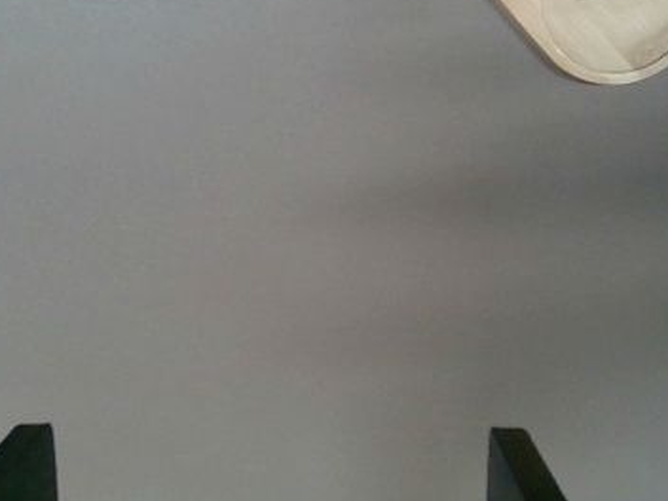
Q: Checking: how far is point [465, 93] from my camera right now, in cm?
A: approx. 56.6 centimetres
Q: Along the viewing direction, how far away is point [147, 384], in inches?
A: approx. 25.2 inches
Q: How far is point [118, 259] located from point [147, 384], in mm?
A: approx. 116 millimetres
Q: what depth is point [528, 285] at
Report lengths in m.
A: approx. 0.620 metres
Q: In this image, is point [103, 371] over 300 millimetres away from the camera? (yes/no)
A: yes
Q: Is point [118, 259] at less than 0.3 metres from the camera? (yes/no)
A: no
